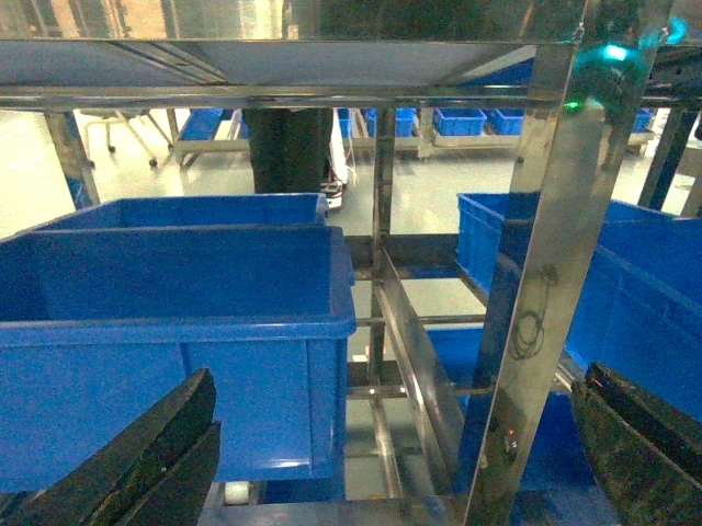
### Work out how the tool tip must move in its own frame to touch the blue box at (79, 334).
left: 21.8 cm / down: 13.7 cm / forward: 18.8 cm

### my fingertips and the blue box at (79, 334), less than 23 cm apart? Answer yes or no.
no

